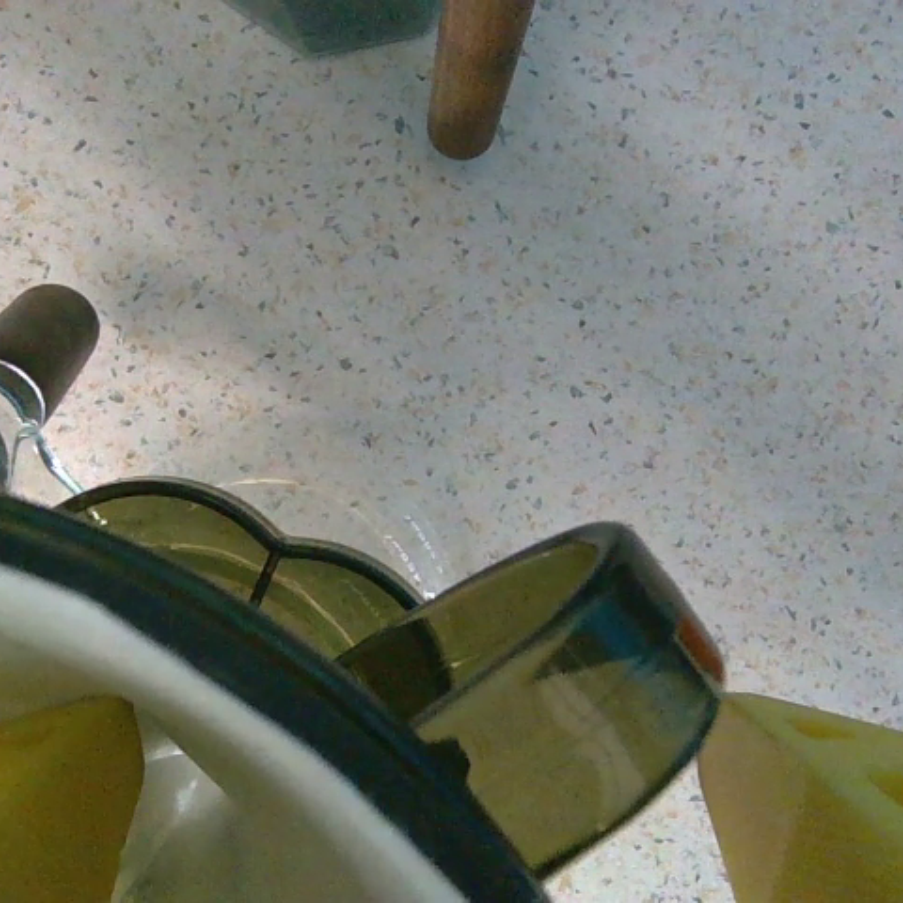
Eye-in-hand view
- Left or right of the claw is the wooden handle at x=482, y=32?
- Right.
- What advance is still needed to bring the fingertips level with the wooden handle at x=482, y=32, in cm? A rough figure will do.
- 11 cm.
